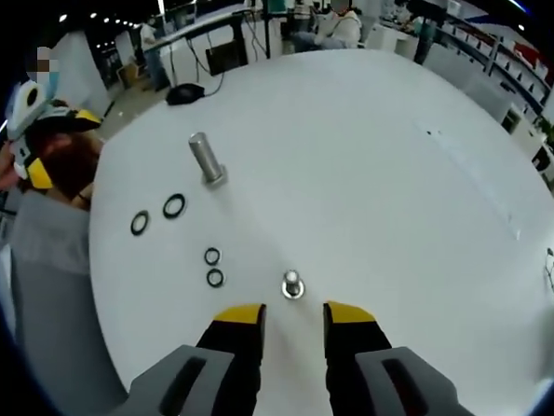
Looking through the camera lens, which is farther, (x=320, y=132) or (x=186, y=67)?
(x=186, y=67)

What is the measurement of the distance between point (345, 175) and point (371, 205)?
46mm

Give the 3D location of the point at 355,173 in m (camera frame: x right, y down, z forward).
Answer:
(0.091, -0.041, 0.217)

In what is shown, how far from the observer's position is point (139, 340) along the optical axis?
137mm

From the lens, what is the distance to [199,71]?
4.845 feet

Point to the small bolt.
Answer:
(291,284)

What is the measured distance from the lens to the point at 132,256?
0.622 feet

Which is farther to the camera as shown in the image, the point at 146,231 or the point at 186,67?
the point at 186,67

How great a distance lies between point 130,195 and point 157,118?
0.724 ft

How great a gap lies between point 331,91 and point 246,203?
0.952 ft

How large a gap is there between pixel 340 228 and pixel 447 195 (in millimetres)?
170

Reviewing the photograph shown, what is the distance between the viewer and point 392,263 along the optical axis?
0.16m

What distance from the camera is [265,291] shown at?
161 millimetres

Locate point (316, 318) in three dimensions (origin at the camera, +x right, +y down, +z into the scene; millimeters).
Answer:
(32, 92, 144)

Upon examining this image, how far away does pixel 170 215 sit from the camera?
0.21 m

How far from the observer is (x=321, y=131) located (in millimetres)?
263

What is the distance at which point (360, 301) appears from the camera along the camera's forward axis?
5.76 inches

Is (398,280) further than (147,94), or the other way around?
(147,94)
